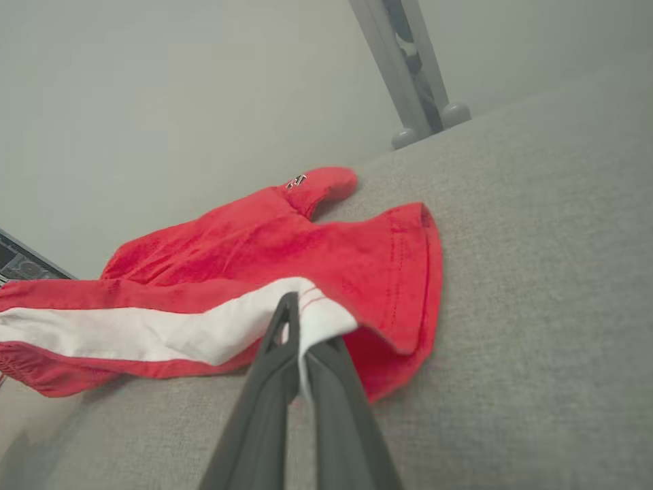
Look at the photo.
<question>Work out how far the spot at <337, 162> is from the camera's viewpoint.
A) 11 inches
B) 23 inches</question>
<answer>B</answer>
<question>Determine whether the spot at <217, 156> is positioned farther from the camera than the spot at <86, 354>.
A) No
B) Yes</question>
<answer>B</answer>
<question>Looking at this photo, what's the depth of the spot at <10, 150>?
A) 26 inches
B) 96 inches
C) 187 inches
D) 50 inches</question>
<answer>A</answer>
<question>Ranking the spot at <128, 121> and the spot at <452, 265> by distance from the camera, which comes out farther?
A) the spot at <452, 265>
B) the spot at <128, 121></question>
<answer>B</answer>
